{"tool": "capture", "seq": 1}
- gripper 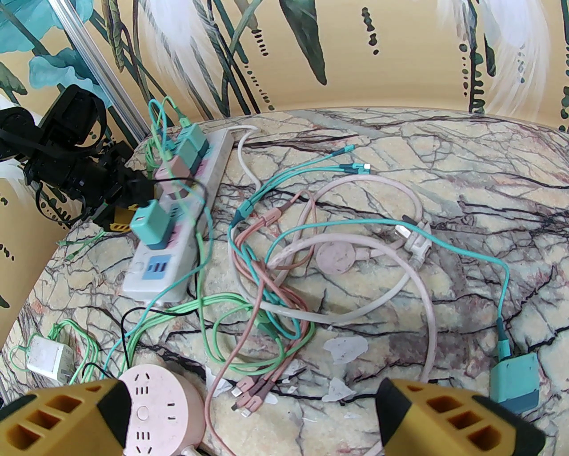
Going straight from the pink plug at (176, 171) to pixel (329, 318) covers 28.4 cm.
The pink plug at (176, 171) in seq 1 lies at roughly 39.9 cm from the camera.
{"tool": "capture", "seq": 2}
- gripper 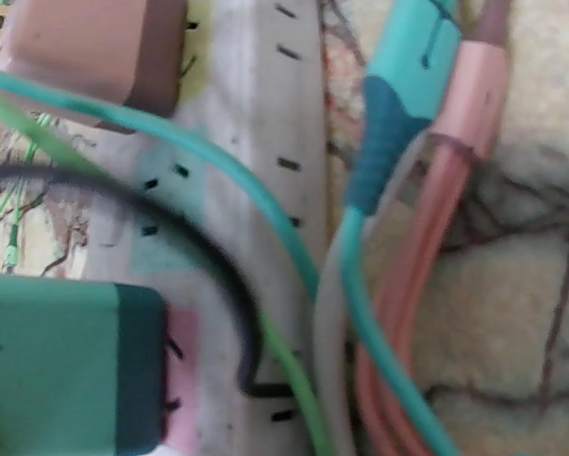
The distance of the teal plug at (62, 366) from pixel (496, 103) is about 10.0 cm.
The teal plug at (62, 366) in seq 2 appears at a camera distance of 8.0 cm.
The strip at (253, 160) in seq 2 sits 9.9 cm from the camera.
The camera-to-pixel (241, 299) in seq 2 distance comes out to 8.8 cm.
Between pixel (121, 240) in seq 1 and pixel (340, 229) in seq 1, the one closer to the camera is pixel (340, 229) in seq 1.
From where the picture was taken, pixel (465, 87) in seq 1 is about 33.0 cm away.
